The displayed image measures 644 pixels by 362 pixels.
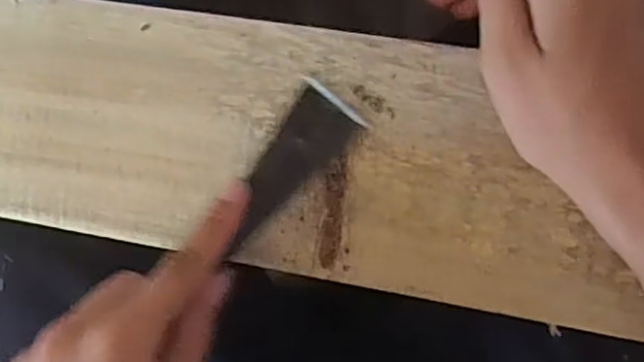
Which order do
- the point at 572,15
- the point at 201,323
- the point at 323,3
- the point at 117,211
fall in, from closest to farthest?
the point at 572,15 < the point at 201,323 < the point at 117,211 < the point at 323,3

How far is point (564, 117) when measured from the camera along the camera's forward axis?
0.830 ft

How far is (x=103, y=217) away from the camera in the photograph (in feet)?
1.11

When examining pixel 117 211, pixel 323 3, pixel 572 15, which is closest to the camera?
pixel 572 15

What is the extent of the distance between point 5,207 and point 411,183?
21.4 centimetres

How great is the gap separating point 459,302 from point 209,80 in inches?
6.35

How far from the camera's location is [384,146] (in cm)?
31.3

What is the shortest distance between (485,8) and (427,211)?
3.87 inches

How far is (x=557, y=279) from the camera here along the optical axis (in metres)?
0.30

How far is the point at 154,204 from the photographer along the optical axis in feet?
1.09

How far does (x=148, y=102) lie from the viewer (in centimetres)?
33.1

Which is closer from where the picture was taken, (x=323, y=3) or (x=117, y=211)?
(x=117, y=211)

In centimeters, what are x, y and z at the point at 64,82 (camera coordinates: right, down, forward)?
(-13.4, -5.2, 33.9)

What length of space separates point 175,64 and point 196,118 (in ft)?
0.10

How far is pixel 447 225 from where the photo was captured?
309 mm

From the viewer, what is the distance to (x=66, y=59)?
0.34 meters

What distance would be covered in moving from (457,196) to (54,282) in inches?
8.81

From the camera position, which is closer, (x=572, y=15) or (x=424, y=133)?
(x=572, y=15)

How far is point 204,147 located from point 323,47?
3.06 inches

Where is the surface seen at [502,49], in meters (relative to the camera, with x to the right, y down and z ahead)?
(0.071, -0.053, 0.258)

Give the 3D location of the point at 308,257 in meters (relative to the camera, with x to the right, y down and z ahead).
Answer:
(-0.007, 0.037, 0.321)

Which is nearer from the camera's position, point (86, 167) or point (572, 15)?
point (572, 15)

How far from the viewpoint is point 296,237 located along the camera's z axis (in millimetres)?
321
